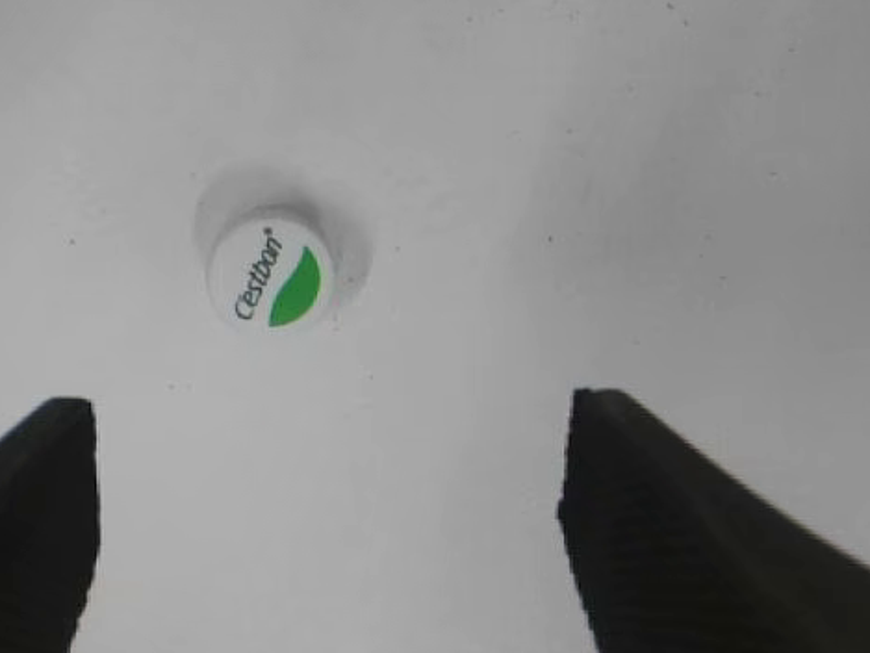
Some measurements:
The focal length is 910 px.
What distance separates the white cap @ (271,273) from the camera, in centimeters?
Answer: About 21.2 cm.
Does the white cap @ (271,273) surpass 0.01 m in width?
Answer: yep
